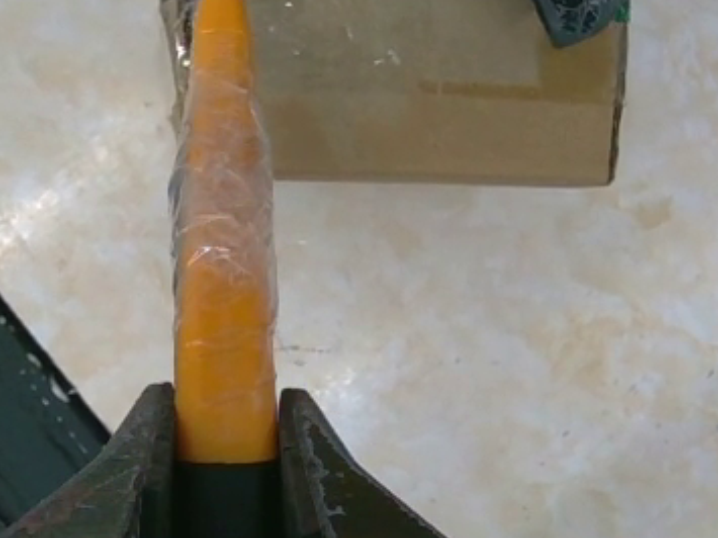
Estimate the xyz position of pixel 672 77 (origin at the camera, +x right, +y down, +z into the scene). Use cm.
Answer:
(15.0, -9.2, 44.3)

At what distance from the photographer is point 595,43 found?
0.24 meters

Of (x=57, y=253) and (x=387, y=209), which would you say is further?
(x=387, y=209)

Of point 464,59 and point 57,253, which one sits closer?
point 464,59

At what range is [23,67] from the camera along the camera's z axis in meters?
0.38

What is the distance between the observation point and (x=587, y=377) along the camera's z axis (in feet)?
1.49

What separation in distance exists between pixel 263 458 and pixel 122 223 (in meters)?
0.31

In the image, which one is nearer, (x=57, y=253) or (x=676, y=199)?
(x=57, y=253)

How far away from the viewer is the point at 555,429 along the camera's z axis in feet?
1.49

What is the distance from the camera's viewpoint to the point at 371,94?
0.23 metres

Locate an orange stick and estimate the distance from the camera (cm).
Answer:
(221,237), 13.8 cm

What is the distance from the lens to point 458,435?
445 millimetres

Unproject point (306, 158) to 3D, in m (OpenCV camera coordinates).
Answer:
(-0.014, -0.029, 0.232)

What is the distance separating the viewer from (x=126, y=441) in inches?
4.39

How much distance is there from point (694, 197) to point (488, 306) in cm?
11.6

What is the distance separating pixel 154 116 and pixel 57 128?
0.04 m

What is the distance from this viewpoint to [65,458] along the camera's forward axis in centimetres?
40.7

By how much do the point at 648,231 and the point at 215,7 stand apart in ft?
1.07
